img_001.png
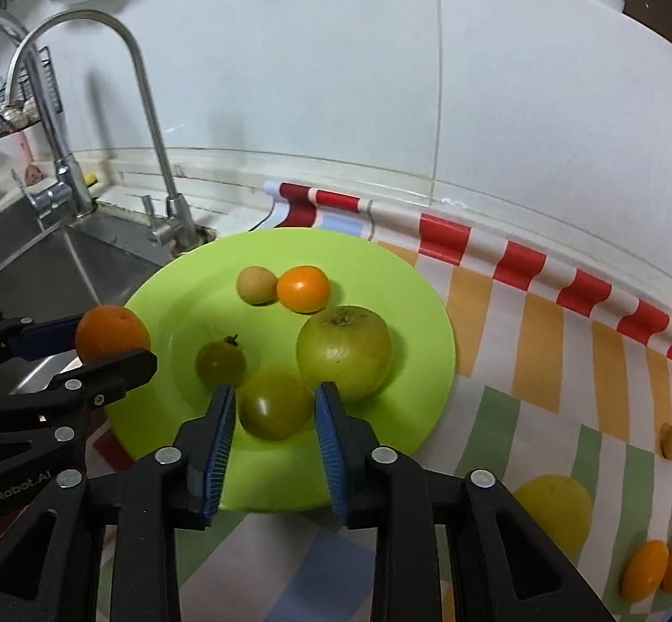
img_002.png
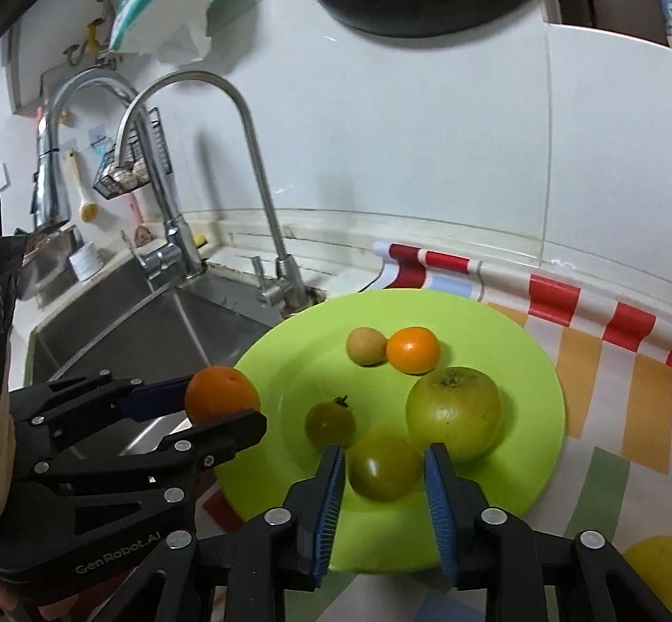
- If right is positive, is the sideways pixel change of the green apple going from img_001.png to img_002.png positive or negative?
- Positive
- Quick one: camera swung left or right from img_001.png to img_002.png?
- Left
